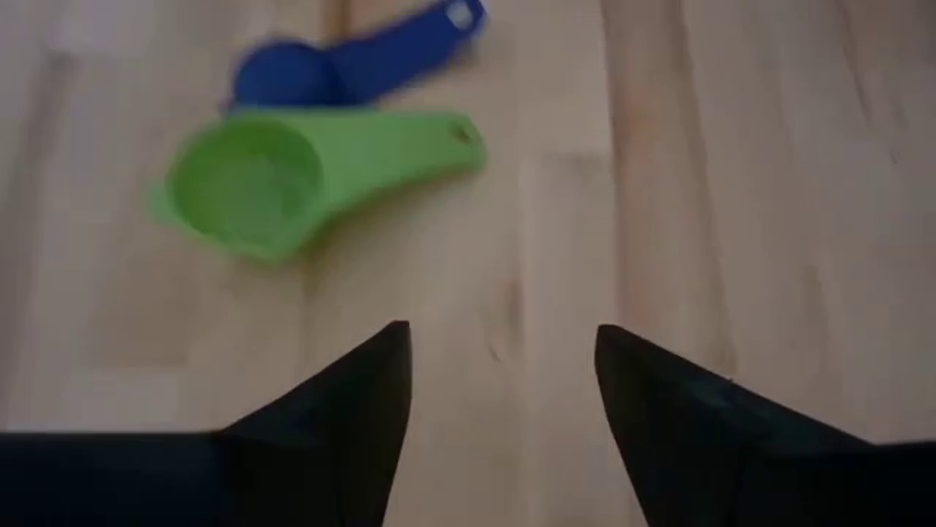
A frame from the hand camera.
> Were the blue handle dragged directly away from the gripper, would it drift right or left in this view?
left
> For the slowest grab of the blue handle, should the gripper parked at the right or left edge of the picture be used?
right
